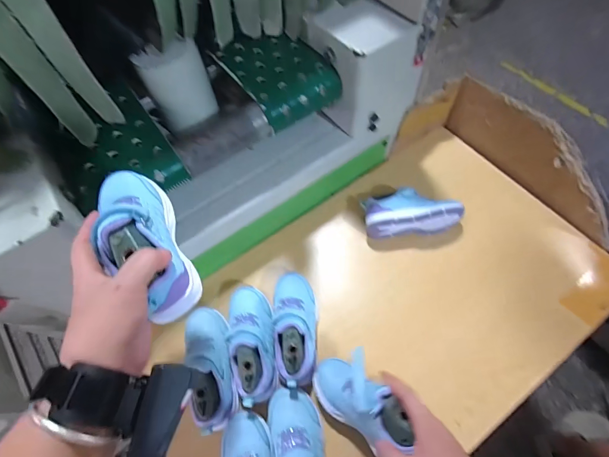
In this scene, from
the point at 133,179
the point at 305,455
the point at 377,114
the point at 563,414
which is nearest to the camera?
the point at 133,179

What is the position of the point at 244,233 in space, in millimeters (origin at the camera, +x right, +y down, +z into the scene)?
(-111, 8, 623)

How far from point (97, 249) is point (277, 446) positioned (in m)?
0.349

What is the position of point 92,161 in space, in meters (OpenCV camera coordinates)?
(-0.297, -0.094, 0.468)

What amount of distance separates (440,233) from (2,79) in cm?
68.7

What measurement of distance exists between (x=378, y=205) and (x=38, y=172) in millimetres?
514

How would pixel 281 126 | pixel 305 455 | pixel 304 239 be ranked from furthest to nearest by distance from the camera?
pixel 304 239
pixel 281 126
pixel 305 455

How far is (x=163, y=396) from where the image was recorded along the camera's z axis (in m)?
0.246

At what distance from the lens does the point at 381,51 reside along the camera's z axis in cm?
48.3

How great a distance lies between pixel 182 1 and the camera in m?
0.439

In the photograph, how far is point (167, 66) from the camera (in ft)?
1.626

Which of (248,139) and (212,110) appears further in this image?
(212,110)

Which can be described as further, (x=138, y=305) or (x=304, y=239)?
(x=304, y=239)

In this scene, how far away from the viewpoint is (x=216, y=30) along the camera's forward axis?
0.495 metres

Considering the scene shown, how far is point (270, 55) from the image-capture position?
1.834ft

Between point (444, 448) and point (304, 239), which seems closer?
point (444, 448)

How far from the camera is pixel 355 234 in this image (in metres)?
0.668

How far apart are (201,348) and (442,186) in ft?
1.802

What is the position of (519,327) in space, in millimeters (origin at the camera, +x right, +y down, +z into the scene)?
(365, 167, 568)

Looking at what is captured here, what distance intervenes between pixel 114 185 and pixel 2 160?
16.9 cm

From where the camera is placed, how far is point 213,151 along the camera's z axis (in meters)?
0.482

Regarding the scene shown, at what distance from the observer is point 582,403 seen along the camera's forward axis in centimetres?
118.4

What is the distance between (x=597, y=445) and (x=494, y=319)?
30.14 inches
